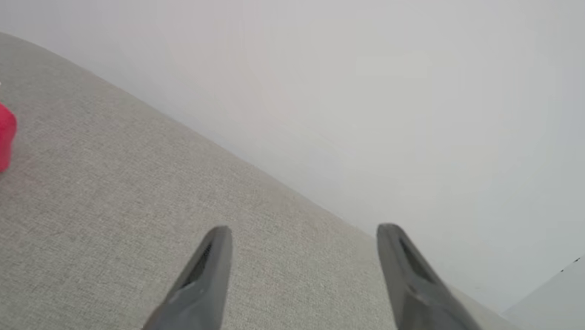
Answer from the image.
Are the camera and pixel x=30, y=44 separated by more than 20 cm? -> yes
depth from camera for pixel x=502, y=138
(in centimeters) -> 60.4 cm
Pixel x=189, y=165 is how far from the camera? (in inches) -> 14.9 in
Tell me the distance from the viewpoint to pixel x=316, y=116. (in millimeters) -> 593 mm
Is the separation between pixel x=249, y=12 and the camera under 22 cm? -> no
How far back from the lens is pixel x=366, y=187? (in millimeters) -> 648 mm
